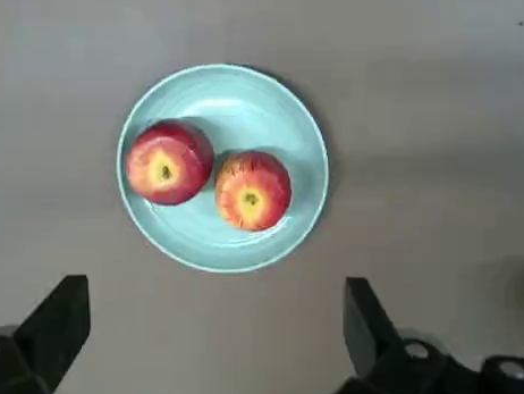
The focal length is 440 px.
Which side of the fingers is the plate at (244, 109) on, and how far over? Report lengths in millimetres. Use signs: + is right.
6
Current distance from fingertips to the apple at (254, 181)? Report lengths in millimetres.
214
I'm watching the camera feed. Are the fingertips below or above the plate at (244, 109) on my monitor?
below
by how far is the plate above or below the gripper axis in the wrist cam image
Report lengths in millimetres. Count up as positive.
47
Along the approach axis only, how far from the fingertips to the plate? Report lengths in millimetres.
269
